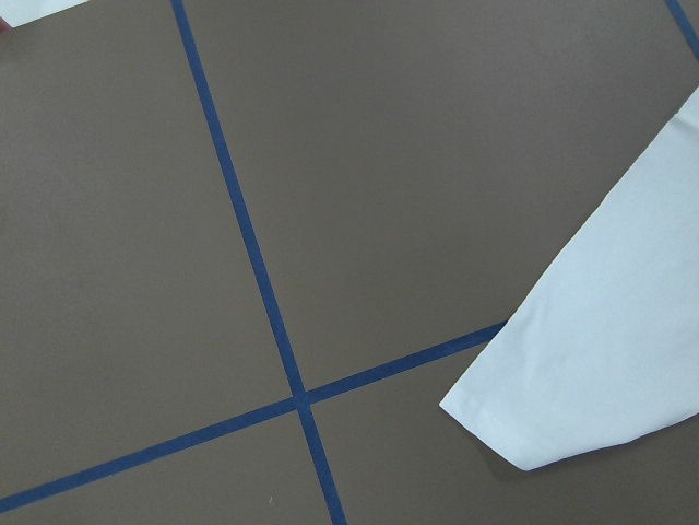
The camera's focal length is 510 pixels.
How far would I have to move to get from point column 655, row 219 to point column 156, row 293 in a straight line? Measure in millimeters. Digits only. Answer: 397
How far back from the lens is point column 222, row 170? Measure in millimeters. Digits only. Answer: 425
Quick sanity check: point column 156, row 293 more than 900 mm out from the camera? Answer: no
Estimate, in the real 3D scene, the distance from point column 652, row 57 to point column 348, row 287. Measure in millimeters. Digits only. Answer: 318
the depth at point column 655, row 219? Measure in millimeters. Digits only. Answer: 395
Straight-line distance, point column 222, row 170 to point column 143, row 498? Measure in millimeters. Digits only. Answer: 261
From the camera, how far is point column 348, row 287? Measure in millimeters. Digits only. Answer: 399
